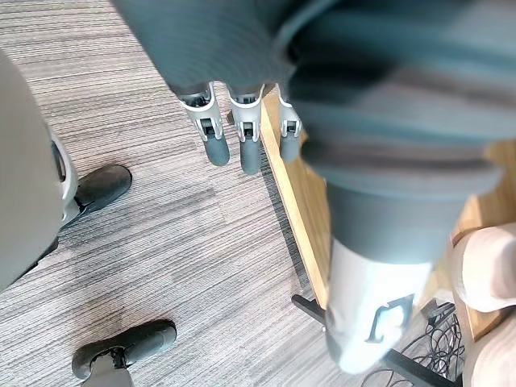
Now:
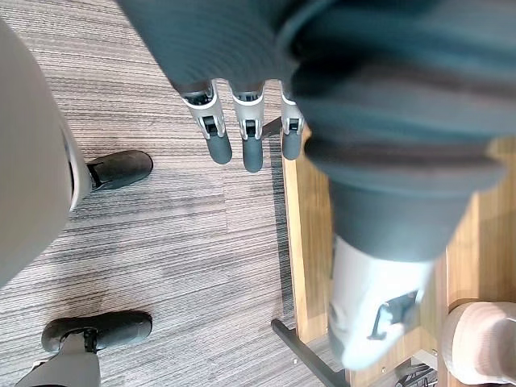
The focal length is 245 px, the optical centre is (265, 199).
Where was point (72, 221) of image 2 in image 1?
[68, 250]
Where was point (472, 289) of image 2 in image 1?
[475, 219]
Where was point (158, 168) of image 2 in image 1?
[138, 177]
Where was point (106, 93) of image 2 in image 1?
[64, 113]
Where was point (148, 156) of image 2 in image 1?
[125, 167]
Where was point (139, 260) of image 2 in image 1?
[146, 272]
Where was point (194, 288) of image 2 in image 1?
[208, 285]
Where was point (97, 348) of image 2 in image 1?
[127, 364]
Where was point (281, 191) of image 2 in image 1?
[270, 170]
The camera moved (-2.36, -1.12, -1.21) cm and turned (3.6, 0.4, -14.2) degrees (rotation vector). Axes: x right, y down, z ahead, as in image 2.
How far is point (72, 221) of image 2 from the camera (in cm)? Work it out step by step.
In image 1: (68, 250)
Lens distortion: small
Without the rotation = (68, 250) rotated by (-3.6, -0.4, 14.2) degrees = (55, 215)
Parallax in x = 55 - 72 = -17 px
Pixels from centre = 55 - 265 = -210 px
Depth = (focal length * move right - pixels from centre * move ahead) / parallax = (245 * (-2.36) - (-210) * (-1.21)) / (-17) = (-578.2 - 254.1) / (-17) = -832.3 / (-17) = 49.0 cm
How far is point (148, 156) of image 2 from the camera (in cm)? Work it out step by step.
In image 1: (125, 167)
Lens distortion: small
Without the rotation = (125, 167) rotated by (-3.6, -0.4, 14.2) degrees = (134, 149)
Parallax in x = 134 - 148 = -14 px
Pixels from centre = 134 - 265 = -131 px
Depth = (focal length * move right - pixels from centre * move ahead) / parallax = (245 * (-2.36) - (-131) * (-1.21)) / (-14) = (-578.2 - 158.51) / (-14) = -736.71 / (-14) = 52.6 cm
